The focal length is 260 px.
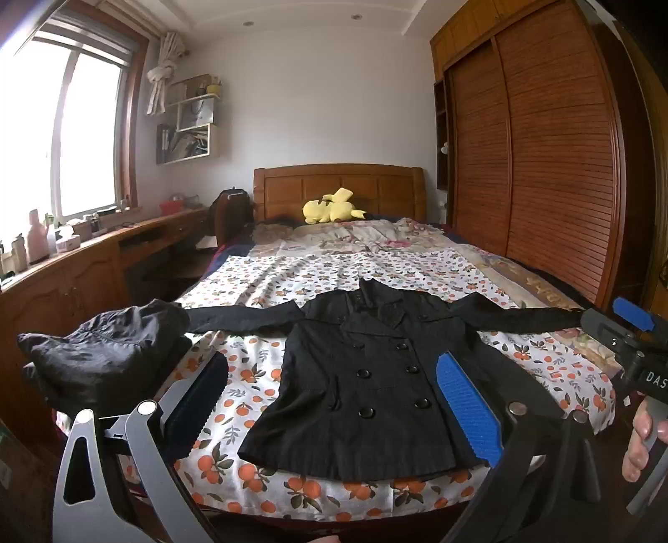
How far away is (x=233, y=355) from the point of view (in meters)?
0.528

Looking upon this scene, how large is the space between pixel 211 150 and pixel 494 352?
2.321m

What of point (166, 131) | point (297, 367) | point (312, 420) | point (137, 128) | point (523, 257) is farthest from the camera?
point (166, 131)

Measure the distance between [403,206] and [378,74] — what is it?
1315 mm

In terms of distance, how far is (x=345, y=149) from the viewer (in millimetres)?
2090

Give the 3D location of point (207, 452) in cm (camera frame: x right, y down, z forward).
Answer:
(-18.3, 26.0, 27.1)

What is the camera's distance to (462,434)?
0.949ft

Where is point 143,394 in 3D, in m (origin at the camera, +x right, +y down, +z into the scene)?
(-0.342, 0.216, 0.327)

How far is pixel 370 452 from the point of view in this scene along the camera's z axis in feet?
0.935

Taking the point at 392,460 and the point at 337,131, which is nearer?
the point at 392,460

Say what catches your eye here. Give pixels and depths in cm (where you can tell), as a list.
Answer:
- yellow plush toy [330, 209]: 194.7 cm
- wooden desk [62, 267]
- black double-breasted coat [368, 376]: 45.6 cm
- wardrobe [543, 167]

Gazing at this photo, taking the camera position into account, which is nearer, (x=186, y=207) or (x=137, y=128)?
(x=137, y=128)

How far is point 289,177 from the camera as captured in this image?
2.066 meters

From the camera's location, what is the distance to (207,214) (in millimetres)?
2047

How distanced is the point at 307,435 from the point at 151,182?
231.5 centimetres

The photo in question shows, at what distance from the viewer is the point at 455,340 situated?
1.752 feet

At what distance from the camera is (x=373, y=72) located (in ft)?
6.053

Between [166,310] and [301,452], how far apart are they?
0.425 meters
